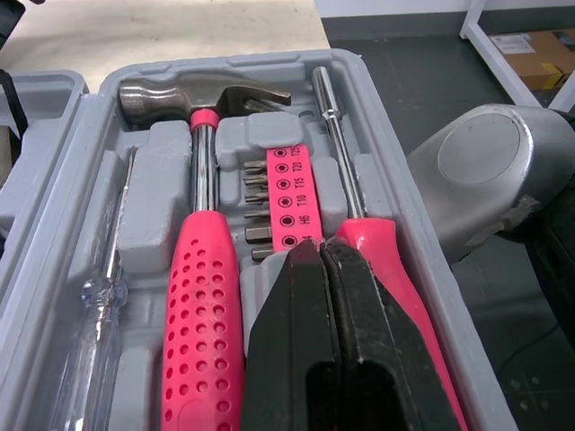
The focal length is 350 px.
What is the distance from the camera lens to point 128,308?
104mm

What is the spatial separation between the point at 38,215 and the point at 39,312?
0.036 meters

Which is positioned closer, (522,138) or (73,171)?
(73,171)

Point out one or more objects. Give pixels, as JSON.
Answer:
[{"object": "clear-handled screwdriver", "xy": [99, 304]}]

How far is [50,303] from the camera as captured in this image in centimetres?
9.7

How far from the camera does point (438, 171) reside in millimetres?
276

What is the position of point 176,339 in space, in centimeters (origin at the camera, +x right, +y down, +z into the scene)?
(-3.0, 3.2, 9.2)

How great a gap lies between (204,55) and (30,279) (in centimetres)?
14.9

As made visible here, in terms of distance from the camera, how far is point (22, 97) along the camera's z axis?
6.26 inches

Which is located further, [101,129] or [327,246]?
[101,129]

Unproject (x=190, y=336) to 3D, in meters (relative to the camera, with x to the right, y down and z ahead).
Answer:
(-0.026, 0.031, 0.091)

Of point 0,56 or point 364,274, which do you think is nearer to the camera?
point 364,274

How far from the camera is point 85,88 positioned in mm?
157

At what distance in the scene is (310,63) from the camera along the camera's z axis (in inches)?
6.39

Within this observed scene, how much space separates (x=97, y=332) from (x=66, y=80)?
123 mm

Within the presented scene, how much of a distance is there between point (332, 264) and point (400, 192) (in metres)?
0.052

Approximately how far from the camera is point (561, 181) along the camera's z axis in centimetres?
22.7

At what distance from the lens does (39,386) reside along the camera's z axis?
0.086 meters
